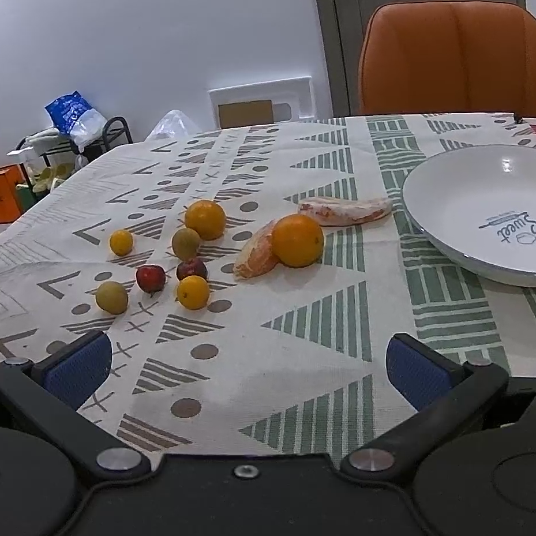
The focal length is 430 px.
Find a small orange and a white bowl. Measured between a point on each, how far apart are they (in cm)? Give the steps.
Small orange: at (296, 235), depth ≈ 33.0 cm
White bowl: at (521, 217), depth ≈ 32.6 cm
Gap in the image plane ≈ 20.5 cm
Depth gap = 33.0 - 32.6 = 0.4 cm
Straight-line distance = √(gap in the image plane² + depth gap²) = √(20.5² + 0.4²) = 20.5 cm
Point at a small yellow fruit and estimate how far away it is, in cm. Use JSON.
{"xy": [194, 289], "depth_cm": 31.7}
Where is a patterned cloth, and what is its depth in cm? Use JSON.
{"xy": [280, 368], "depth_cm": 25.8}
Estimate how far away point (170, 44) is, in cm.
181.5
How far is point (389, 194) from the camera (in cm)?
41.2
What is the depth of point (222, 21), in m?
1.713
